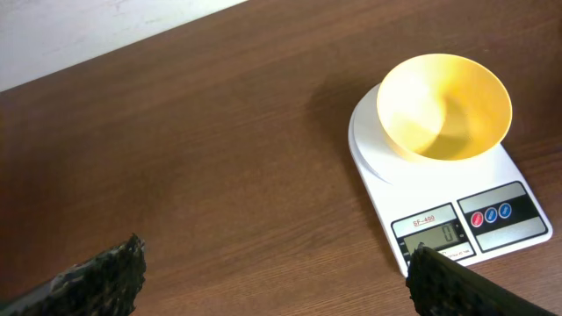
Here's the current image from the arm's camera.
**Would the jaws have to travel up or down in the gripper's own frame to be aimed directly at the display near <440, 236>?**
down

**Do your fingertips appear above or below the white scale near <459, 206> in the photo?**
Below.

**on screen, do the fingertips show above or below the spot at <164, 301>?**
Above.

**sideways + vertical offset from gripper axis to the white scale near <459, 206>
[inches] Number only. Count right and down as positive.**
+7.4, +4.1

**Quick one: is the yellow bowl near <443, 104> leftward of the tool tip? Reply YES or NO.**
NO.

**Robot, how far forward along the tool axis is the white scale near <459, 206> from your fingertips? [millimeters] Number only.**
173

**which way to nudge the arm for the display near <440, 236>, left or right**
right

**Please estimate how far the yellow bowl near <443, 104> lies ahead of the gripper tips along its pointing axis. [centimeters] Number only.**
24.1

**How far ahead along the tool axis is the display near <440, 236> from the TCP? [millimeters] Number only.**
156

